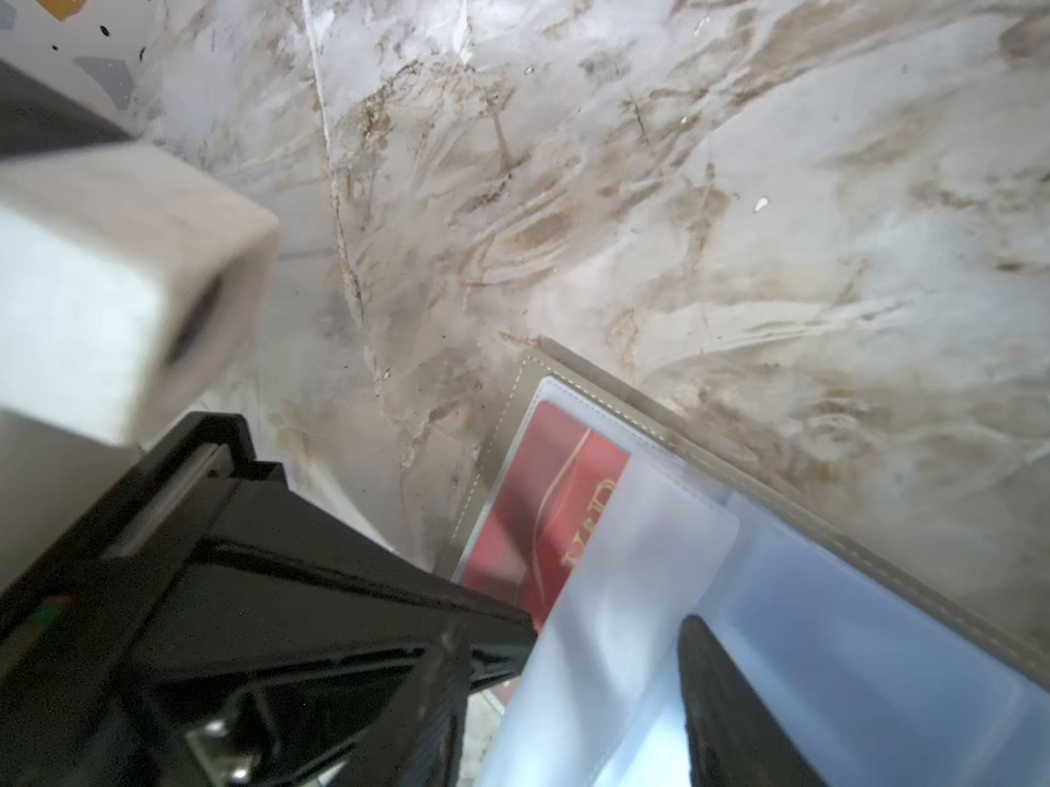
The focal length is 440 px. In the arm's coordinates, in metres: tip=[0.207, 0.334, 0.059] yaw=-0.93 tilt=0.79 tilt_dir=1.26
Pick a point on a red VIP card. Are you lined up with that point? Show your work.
Red VIP card: at (567, 465)
Spot straight below the gripper: (601, 620)
Error right in the picture ≈ -0.020 m
Error up in the picture ≈ 0.035 m
Picture right, in the arm's axes = (cos(yaw), sin(yaw)) = (cos(-0.93), sin(-0.93)) = (0.598, -0.802)
Picture up, in the arm's axes = (-sin(yaw), cos(yaw)) = (0.802, 0.598)
Move = error right × picture right + error up × picture up = -0.020 × (0.598, -0.802) + 0.035 × (0.802, 0.598) = (0.016, 0.037) m
New position = tip + move = (0.207, 0.334) + (0.016, 0.037) = (0.223, 0.371) m
Distance to move = √(0.016² + 0.037²) = 0.040 m
Lined up (within 0.02 m)? 0.040 ≥ 0.02, so no
